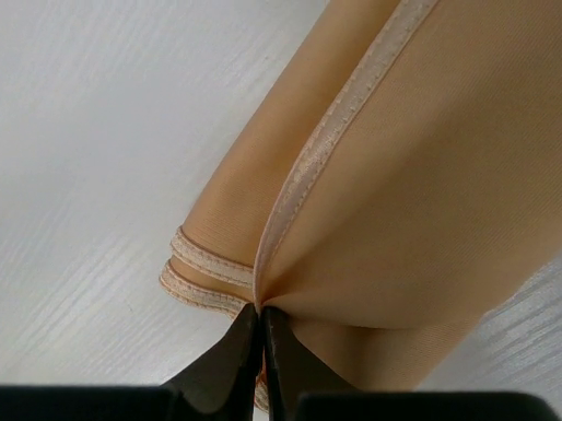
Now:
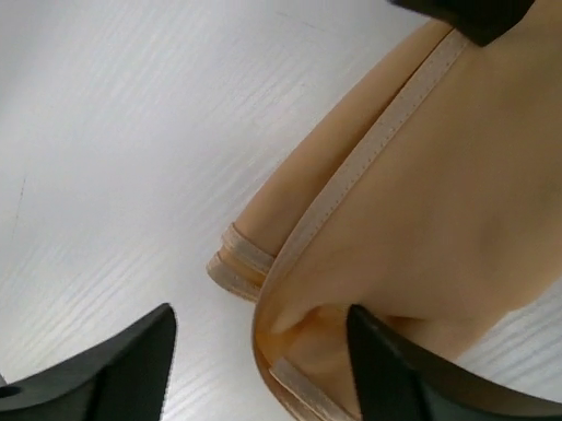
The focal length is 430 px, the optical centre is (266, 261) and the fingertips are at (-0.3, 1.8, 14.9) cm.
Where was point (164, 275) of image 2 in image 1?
[129, 276]
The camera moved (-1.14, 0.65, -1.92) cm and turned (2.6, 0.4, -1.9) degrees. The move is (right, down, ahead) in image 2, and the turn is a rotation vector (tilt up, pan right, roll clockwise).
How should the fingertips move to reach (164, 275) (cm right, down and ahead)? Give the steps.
Same point in image 1: (129, 276)
Lens distortion: small
With the camera's turn undone = (129, 276) rotated by (-2.6, -0.4, 1.9) degrees = (125, 291)
Parallax in x = 125 - 164 = -39 px
Pixels from centre = 125 - 266 = -141 px
Depth = (focal length × move right - pixels from centre × move ahead) / parallax = (430 × (-1.14) - (-141) × (-1.92)) / (-39) = (-490.2 - 270.72) / (-39) = -760.92 / (-39) = 19.5 cm
Right of the camera = (x - centre x) × depth / focal length = (164 - 266) × 19.5 / 430 = -4.6 cm
Down from the camera = (y - centre y) × depth / focal length = (275 - 261) × 19.5 / 430 = 0.6 cm
From the fingertips = (right, down, depth) - fingertips = (-4.6, 0.6, 19.5) - (-0.3, 1.8, 14.9) = (-4.3, -1.2, 4.6) cm
Between the fingers? no
